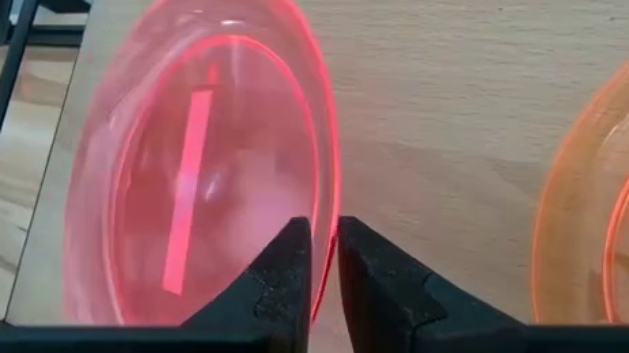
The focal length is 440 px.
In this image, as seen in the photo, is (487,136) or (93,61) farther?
(93,61)

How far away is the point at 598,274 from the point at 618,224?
0.014 meters

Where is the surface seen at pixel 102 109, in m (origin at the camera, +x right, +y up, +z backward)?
(-0.102, 0.032, -0.203)

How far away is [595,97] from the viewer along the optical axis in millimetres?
127

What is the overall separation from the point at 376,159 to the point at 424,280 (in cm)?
8.1

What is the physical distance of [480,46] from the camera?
0.141 metres

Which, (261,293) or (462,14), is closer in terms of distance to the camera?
(261,293)

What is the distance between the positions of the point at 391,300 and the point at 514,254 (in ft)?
0.244

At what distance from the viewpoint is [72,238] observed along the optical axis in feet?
0.655

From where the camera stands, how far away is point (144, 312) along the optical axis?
176 millimetres

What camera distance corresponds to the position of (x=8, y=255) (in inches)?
17.71

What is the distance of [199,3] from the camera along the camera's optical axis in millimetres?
186

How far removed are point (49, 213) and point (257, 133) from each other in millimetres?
125

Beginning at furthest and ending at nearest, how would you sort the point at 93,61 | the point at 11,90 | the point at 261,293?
the point at 93,61 → the point at 11,90 → the point at 261,293

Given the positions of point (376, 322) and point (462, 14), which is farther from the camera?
point (462, 14)

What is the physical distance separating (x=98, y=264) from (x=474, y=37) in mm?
175

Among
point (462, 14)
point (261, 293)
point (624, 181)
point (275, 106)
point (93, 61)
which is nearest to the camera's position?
point (261, 293)

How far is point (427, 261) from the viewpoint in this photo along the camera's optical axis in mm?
140

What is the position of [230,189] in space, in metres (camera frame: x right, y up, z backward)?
(-0.033, -0.005, -0.172)

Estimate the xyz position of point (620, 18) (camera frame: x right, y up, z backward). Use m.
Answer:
(0.086, 0.045, -0.127)

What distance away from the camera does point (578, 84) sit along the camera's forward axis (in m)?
0.129

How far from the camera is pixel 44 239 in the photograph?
0.696 ft

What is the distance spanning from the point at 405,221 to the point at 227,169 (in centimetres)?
7.2
